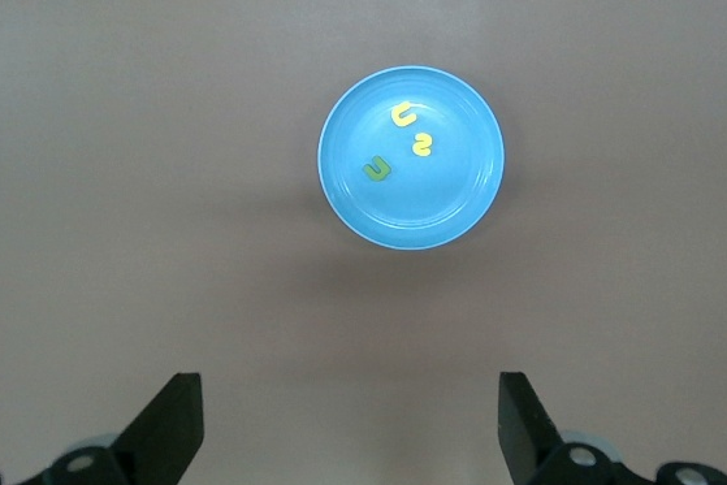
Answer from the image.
**Question:** Does the blue plate measure less than 46 centimetres from side to side? True or false?
**Answer:** True.

